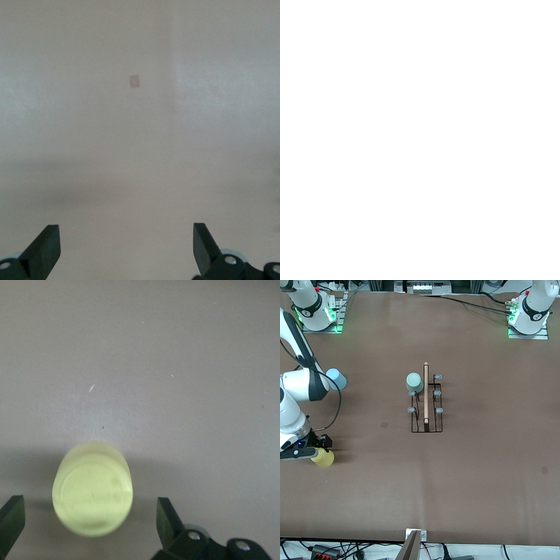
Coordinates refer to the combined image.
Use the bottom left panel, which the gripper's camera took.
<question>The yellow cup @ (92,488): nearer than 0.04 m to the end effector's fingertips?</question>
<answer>Yes</answer>
